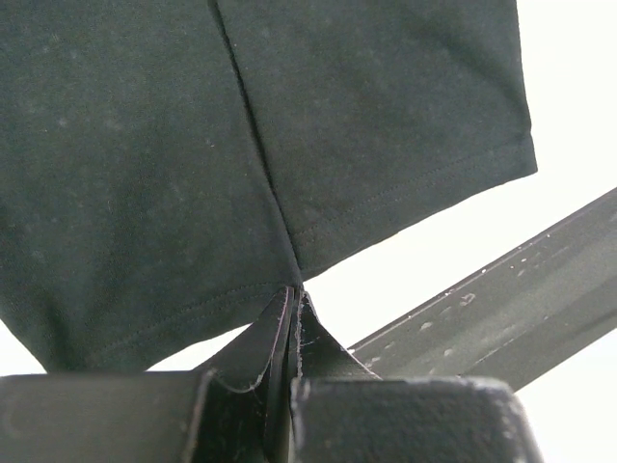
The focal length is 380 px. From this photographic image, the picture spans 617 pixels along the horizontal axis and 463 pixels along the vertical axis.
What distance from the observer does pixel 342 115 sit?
0.154m

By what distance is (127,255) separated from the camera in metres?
0.147

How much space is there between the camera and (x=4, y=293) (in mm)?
138

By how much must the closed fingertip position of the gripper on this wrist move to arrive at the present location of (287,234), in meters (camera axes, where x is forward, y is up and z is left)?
(0.013, 0.024, 0.003)

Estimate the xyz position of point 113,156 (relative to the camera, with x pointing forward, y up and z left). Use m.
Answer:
(0.134, 0.028, 0.073)

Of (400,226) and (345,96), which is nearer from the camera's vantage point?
(345,96)

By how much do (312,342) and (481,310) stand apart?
0.566 feet

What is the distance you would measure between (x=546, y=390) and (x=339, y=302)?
195mm

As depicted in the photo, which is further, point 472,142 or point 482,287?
point 482,287

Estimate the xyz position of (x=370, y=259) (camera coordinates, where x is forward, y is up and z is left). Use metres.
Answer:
(0.194, -0.013, -0.029)

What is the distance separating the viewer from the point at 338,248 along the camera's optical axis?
172 millimetres

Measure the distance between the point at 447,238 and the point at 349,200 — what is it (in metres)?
0.070

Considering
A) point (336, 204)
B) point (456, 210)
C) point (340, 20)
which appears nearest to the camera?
point (340, 20)

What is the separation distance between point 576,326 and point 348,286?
18.0 centimetres

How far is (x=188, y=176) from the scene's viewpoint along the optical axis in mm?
144

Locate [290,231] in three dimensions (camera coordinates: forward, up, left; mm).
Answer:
(162, 1, 10)

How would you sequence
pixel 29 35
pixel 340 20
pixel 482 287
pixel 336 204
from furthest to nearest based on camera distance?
pixel 482 287, pixel 336 204, pixel 340 20, pixel 29 35

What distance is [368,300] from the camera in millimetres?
203

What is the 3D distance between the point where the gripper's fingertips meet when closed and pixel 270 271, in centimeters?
2.1

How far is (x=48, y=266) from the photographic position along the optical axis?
13.9 cm

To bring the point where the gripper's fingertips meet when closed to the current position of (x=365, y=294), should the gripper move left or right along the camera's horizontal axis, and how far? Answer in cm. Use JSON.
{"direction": "right", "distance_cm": 3.5}

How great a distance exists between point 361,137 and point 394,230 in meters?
0.047

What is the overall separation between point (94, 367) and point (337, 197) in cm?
12.6

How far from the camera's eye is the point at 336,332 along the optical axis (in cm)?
20.4

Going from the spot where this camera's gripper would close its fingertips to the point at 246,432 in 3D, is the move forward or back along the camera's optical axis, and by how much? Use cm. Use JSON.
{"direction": "back", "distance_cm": 9.6}

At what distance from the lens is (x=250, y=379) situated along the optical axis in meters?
0.066

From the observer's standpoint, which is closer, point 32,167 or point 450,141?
point 32,167
